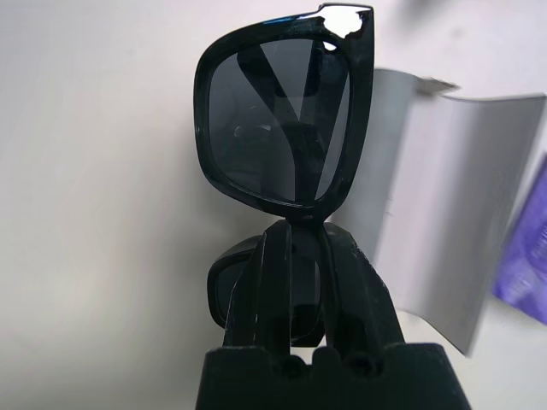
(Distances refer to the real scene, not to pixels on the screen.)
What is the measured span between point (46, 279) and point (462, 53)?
27.3 cm

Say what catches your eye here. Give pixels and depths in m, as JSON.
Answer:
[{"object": "black sunglasses", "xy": [278, 120], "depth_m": 0.108}]

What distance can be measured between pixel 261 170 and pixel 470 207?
6.12 inches

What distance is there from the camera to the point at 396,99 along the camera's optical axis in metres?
0.17

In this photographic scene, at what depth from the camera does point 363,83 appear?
0.10 m

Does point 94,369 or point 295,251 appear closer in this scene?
point 295,251

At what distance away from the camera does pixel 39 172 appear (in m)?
0.15

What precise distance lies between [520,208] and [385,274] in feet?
0.39

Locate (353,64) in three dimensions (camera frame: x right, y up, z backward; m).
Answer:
(0.025, 0.040, -0.098)

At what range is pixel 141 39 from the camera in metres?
0.15

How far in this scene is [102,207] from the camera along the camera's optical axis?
166mm

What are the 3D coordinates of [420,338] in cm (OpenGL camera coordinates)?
(12.3, -10.9, -26.8)

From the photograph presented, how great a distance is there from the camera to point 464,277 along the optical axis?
204 millimetres

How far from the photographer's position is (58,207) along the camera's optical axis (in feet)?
0.52

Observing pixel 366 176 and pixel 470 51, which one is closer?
pixel 366 176

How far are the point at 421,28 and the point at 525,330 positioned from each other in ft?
0.96

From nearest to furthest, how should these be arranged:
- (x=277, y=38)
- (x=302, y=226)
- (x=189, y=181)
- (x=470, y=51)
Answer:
(x=277, y=38) < (x=302, y=226) < (x=189, y=181) < (x=470, y=51)

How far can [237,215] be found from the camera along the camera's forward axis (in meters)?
0.19
